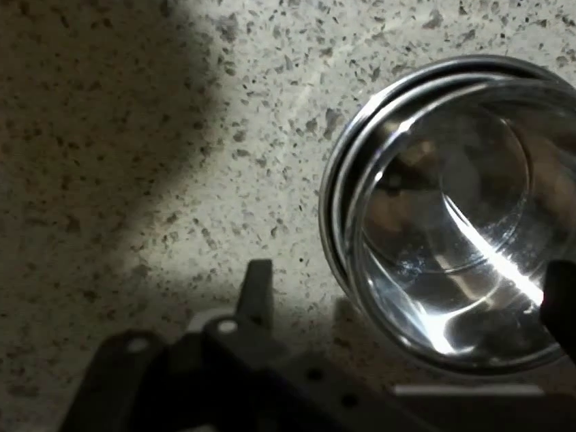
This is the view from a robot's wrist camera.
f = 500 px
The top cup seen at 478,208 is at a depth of 9.2in.
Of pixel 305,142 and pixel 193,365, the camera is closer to pixel 193,365.
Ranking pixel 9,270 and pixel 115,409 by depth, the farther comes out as pixel 9,270.
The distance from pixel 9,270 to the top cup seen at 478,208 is 9.3in.
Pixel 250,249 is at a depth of 10.0in.
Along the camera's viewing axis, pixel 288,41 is 9.0in out.
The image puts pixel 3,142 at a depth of 9.6in.
